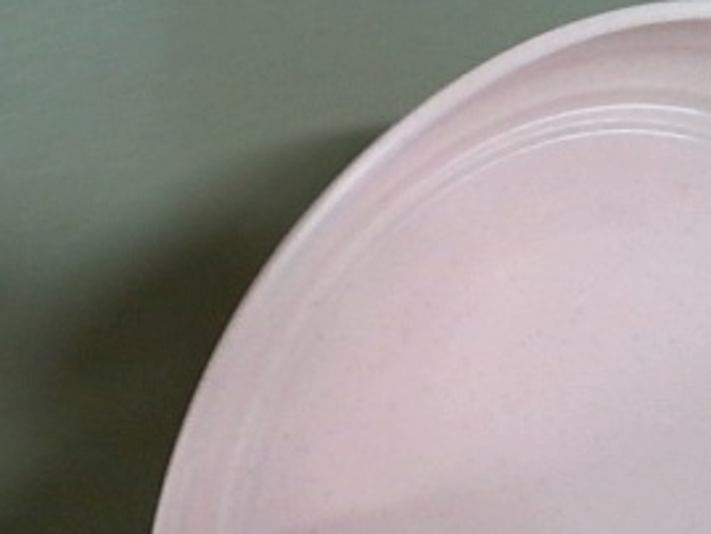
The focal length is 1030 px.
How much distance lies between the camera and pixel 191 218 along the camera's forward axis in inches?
8.97

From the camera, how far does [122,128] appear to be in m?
0.218

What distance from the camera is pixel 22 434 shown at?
21.3 cm

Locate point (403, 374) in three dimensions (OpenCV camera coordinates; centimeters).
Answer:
(0.7, 1.7, 16.5)

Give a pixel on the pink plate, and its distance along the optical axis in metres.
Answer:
[630,456], 0.186 metres

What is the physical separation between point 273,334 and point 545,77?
0.057 m

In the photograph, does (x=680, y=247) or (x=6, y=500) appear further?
(x=6, y=500)

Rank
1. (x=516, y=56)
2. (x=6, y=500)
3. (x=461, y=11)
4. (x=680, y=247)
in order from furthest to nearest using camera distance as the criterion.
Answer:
1. (x=461, y=11)
2. (x=6, y=500)
3. (x=680, y=247)
4. (x=516, y=56)

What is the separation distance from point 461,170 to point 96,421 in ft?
0.348

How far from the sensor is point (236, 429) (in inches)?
5.98

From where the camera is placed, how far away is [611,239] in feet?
0.578

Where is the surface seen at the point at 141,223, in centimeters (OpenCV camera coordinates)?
(-4.7, -1.0, 22.2)

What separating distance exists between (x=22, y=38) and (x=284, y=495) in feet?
0.367

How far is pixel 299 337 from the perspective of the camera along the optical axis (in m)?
0.155

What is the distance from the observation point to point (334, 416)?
0.528 ft

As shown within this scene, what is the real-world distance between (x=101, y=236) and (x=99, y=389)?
1.33 inches

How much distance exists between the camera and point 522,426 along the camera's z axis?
0.577 ft

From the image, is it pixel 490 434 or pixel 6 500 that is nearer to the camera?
pixel 490 434
